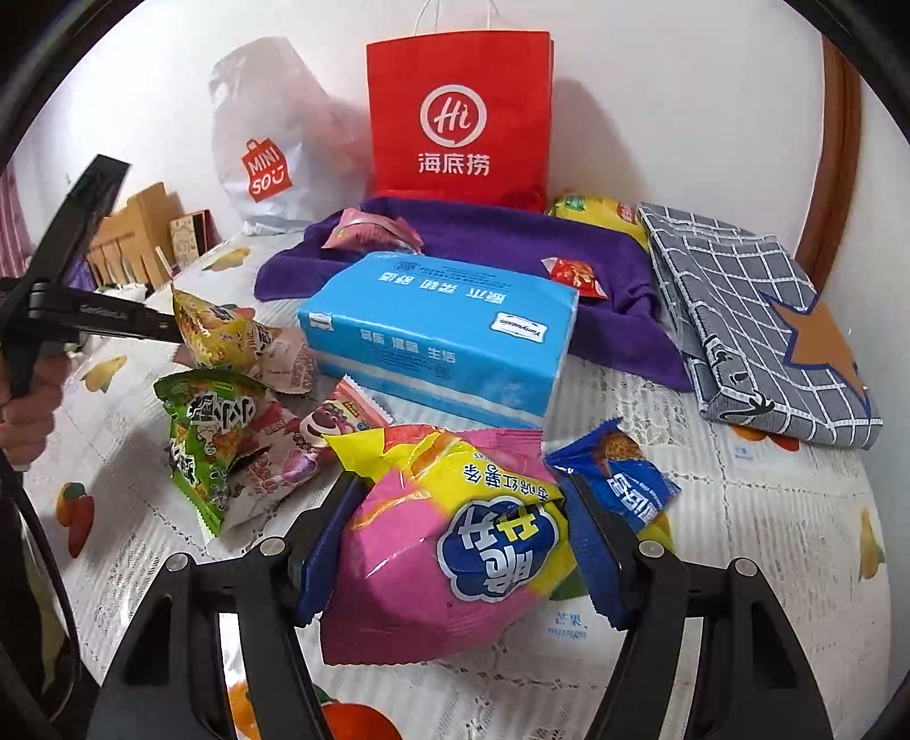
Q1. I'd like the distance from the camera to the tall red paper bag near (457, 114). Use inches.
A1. about 12.7 inches

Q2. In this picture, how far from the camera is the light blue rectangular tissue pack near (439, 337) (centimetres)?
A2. about 16.9 centimetres

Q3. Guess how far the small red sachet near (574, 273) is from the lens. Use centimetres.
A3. about 29.1 centimetres

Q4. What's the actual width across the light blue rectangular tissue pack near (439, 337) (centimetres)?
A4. about 9.3 centimetres

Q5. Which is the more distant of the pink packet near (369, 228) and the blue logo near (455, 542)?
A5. the pink packet

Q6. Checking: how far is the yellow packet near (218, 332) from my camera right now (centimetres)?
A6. about 14.8 centimetres

